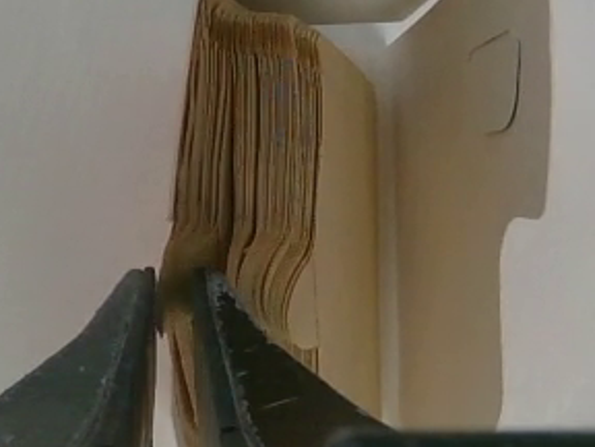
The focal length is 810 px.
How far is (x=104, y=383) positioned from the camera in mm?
90

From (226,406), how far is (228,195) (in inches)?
2.33

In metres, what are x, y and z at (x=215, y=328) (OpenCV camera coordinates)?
(-0.012, 0.014, 0.112)

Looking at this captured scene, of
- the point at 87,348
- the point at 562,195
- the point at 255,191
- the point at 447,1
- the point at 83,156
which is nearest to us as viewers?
the point at 87,348

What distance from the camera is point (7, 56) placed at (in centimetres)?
23.2

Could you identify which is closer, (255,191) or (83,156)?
(255,191)

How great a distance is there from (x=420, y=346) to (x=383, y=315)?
0.065 feet

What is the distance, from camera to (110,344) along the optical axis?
10.3 cm

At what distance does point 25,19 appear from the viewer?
233mm

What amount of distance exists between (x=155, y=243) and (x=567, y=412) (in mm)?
138

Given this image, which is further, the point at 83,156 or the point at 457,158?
the point at 83,156

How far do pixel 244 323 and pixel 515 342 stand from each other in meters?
0.167

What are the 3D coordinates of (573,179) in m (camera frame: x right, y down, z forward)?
(0.084, -0.014, 0.265)

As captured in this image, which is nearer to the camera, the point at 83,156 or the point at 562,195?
the point at 83,156

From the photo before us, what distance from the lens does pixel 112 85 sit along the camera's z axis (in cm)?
23.8

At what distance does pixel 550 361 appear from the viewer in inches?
10.42

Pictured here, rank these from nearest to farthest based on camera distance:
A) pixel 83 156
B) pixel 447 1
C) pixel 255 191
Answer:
pixel 255 191 → pixel 447 1 → pixel 83 156

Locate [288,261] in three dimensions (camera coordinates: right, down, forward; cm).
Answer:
(-0.2, 0.6, 14.1)

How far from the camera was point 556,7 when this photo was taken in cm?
26.3

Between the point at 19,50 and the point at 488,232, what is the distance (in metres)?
0.145

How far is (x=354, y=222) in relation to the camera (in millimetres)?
227

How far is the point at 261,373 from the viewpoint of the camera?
95 mm
